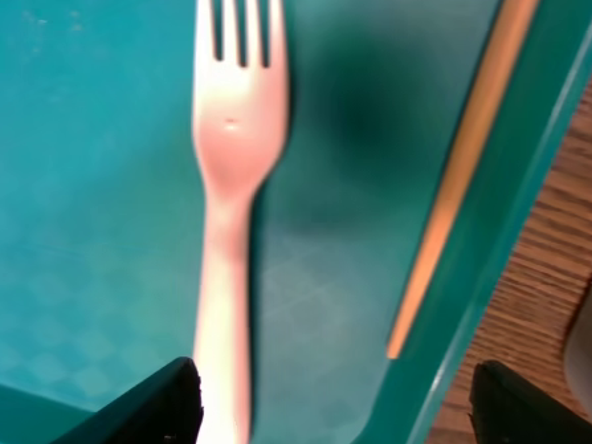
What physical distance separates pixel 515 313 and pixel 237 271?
0.088m

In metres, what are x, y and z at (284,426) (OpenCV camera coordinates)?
(-0.004, 0.074, 0.157)

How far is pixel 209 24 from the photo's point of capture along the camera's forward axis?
0.375ft

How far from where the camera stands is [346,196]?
0.124 m

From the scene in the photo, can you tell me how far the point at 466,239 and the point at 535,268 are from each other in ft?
0.092

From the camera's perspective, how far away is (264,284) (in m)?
0.139

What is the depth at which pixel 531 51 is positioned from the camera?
99mm

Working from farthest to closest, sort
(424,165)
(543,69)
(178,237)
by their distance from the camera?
(178,237)
(424,165)
(543,69)

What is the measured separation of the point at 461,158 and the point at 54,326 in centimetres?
15.0

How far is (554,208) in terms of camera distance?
0.382 ft

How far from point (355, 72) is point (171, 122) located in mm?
55

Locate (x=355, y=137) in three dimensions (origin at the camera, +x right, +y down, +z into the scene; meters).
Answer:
(0.017, -0.024, 0.119)

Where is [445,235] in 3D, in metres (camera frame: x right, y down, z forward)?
(0.043, 0.004, 0.119)

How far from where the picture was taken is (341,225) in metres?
0.128

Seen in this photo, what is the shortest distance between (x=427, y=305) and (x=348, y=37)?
0.259 ft

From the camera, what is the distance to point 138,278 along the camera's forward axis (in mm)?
148

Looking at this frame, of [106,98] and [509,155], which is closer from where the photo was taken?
[509,155]

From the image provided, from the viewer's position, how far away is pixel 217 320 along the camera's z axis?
5.62 inches

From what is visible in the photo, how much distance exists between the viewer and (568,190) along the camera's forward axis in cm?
11.4

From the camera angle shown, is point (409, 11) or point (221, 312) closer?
point (409, 11)

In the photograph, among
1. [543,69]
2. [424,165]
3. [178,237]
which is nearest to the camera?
[543,69]

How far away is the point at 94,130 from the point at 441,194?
10.4 cm

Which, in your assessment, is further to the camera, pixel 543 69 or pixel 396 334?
pixel 396 334
